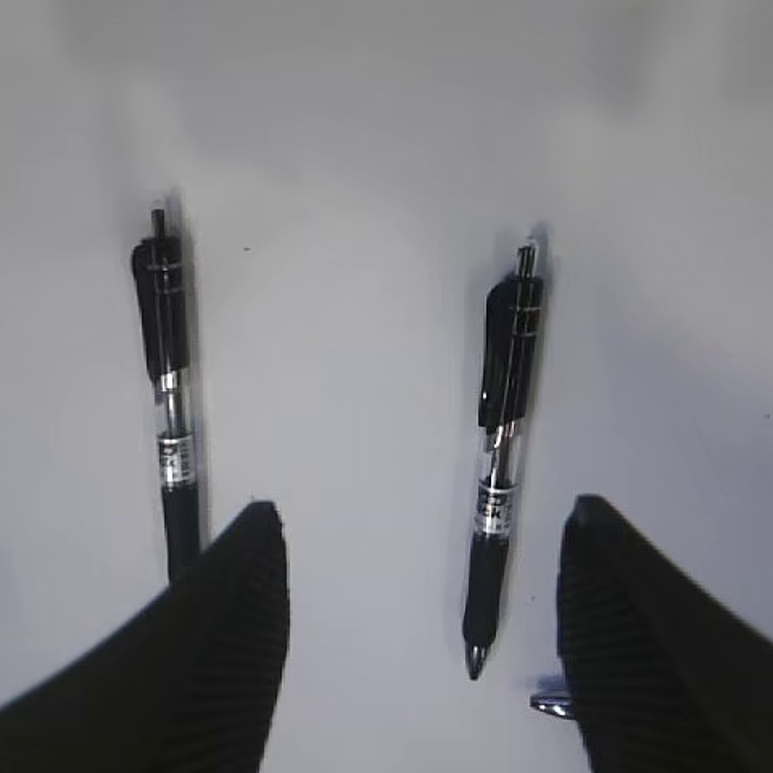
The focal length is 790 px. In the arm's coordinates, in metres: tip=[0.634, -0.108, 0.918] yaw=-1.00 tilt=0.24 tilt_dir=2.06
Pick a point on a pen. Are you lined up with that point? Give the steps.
Pen: pixel (512, 301)
Where the gripper would land: (506, 286)
Offset right in the image ≈ 0.002 m
Offset up in the image ≈ -0.004 m
Image right, in the arm's axes = (cos(yaw), sin(yaw)) = (cos(-1.00), sin(-1.00)) = (0.540, -0.841)
Image up, in the arm's axes = (-sin(yaw), cos(yaw)) = (0.841, 0.540)
Move = offset right * image right + offset up * image up = 0.002 * (0.540, -0.841) + (-0.004) * (0.841, 0.540) = (-0.002, -0.004) m
New position = tip + move = (0.634, -0.108) + (-0.002, -0.004) = (0.632, -0.112) m
Length of the move = sqrt((-0.002)^2 + (-0.004)^2) = 0.004 m
Lined up (within 0.02 m)? 0.004 < 0.02, so yes
